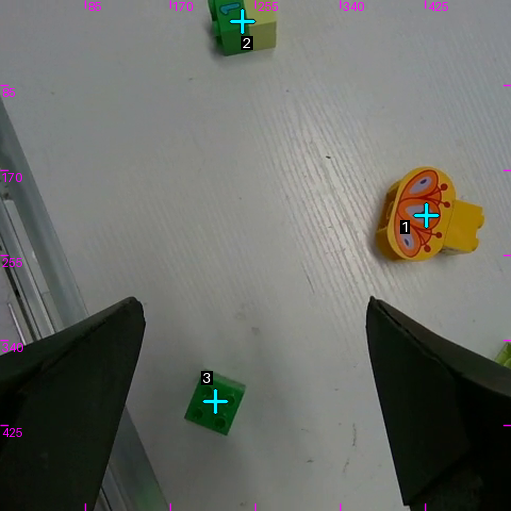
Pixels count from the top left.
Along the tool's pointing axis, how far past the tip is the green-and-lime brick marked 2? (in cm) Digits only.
21.7
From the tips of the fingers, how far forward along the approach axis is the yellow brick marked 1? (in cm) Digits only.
11.4
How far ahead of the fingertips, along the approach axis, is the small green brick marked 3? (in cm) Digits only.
2.2
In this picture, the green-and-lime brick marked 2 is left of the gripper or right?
left
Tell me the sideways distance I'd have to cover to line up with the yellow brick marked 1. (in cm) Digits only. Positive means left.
-10.6
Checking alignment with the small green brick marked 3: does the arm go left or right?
left
